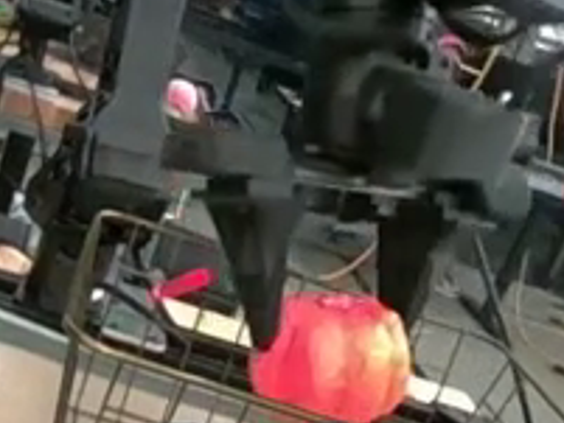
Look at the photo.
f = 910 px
### Between point (312,301) and point (88,205), what's closest to the camera?
Point (312,301)

### What is the distance between the camera and point (60,57)?
1614 millimetres

### Is point (545,320) nearer the camera than point (158,21) is? True or false?
False

### Depth order question: does point (495,133) come after point (200,326) going away from the camera? True or false?
False

### Measure how far point (88,205) and point (545,320) are from each other.
4592 millimetres

